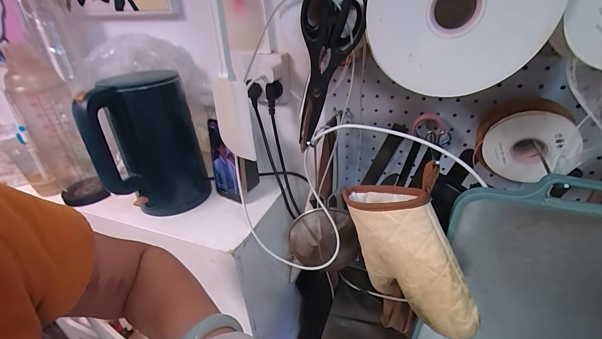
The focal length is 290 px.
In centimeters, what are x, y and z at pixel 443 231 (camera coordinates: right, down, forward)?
(17.5, 7.6, 35.5)

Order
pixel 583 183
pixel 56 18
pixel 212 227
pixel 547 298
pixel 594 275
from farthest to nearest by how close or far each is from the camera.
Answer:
pixel 56 18 → pixel 212 227 → pixel 547 298 → pixel 594 275 → pixel 583 183

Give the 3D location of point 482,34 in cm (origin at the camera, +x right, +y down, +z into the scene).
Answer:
(15.7, -11.7, 25.0)

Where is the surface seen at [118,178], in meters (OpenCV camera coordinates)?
(-0.293, 0.014, 0.463)

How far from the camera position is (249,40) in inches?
17.57

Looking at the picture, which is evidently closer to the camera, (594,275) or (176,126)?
(594,275)

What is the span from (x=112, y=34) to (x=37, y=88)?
0.837 ft

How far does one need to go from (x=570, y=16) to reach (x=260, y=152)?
529 mm

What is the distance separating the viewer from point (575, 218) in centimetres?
30.1

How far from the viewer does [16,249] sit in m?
0.168

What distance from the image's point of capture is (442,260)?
0.342 meters

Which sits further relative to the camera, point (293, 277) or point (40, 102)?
point (293, 277)

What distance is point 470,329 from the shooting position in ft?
1.140

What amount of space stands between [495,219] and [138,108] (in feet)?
1.738

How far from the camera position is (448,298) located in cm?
34.6

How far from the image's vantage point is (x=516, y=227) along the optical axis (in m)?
0.329

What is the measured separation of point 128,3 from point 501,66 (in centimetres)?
69.5

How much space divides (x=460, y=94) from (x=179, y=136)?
45.8cm

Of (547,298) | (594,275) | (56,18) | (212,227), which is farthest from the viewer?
(56,18)

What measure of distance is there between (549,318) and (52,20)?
3.440ft

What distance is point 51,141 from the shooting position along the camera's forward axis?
54.3cm

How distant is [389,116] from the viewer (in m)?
0.508
